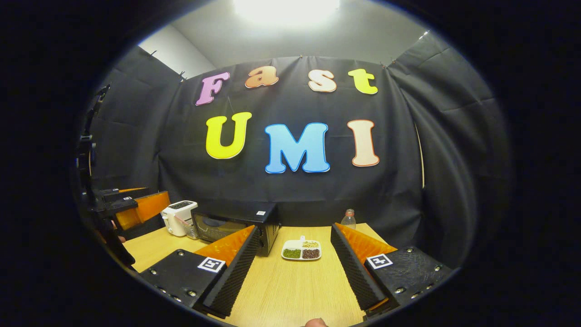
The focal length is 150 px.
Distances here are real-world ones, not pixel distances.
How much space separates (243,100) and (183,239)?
943mm

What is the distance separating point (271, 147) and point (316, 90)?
47.2cm

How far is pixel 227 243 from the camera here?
10.0 centimetres

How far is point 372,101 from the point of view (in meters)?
0.700

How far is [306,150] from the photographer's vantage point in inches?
28.15

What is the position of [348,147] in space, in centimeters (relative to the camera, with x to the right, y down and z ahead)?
(28.6, -11.2, 69.8)

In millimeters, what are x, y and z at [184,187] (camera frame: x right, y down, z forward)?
(-739, 161, 794)

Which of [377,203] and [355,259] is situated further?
[377,203]

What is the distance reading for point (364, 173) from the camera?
2.229 ft

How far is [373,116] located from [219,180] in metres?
0.992

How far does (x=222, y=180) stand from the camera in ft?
2.531

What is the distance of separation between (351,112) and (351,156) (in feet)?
0.924

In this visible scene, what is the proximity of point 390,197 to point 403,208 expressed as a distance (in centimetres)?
12.8

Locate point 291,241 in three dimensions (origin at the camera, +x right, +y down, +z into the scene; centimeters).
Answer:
(-0.3, 36.8, 55.6)

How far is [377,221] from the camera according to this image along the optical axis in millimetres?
655

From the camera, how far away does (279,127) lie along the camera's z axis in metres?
0.738

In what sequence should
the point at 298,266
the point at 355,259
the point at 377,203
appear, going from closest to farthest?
the point at 355,259, the point at 298,266, the point at 377,203

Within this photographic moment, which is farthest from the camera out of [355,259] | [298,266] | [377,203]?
[377,203]

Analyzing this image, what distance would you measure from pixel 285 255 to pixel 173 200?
92.1cm

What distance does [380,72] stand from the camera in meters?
0.709

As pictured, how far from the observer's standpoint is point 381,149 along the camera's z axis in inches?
26.50

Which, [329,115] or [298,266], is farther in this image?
[329,115]
